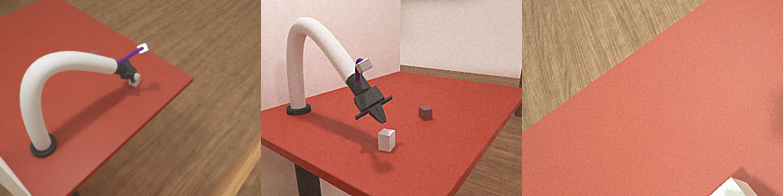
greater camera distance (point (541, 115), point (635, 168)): Point (541, 115)
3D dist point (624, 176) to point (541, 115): 143.6cm
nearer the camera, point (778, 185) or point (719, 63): Point (778, 185)
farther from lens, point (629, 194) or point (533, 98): Point (533, 98)
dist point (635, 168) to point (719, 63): 13.3cm
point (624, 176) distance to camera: 26.5cm
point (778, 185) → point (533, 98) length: 167.8cm
